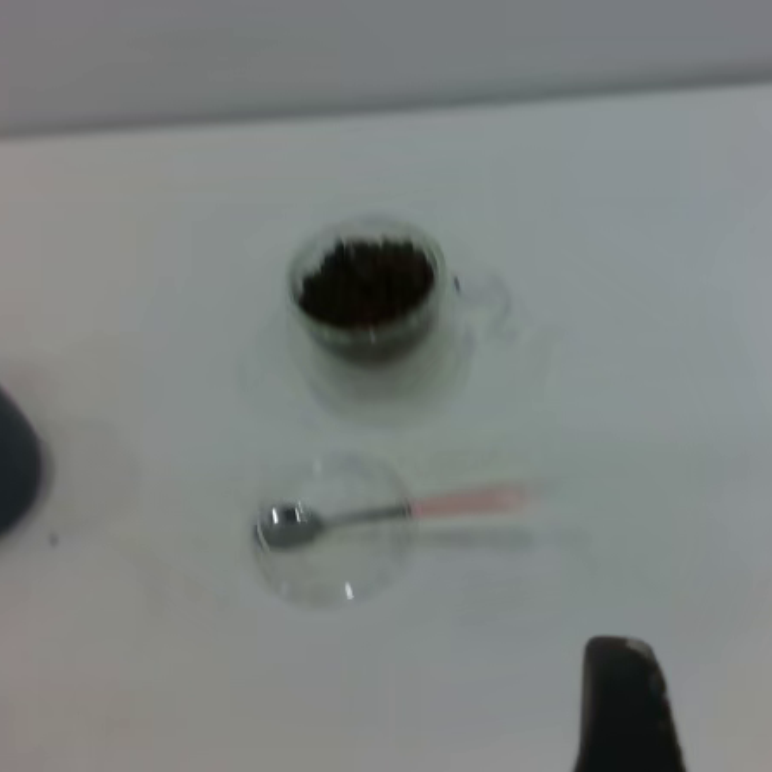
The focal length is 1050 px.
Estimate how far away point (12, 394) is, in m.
0.63
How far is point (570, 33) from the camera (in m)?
0.71
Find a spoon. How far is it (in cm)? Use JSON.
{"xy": [287, 525], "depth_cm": 56.2}
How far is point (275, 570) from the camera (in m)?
0.55
